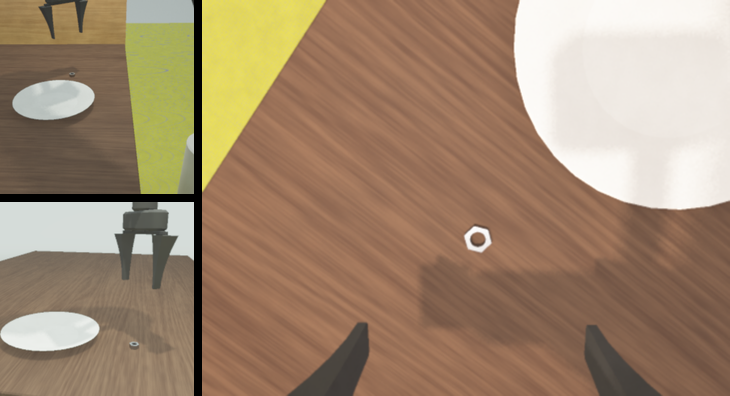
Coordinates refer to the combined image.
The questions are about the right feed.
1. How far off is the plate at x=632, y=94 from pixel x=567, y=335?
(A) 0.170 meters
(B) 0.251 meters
A
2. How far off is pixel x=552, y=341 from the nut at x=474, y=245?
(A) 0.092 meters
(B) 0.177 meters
A
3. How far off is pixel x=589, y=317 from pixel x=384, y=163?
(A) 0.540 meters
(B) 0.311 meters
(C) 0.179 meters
C
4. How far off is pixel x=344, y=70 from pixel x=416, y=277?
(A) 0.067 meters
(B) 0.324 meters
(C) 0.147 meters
C
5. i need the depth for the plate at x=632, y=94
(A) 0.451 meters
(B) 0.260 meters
B
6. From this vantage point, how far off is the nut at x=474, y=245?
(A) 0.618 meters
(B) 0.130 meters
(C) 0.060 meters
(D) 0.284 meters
D
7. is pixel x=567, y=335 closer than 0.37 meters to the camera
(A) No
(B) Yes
B
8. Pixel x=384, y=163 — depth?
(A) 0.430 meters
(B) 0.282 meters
B
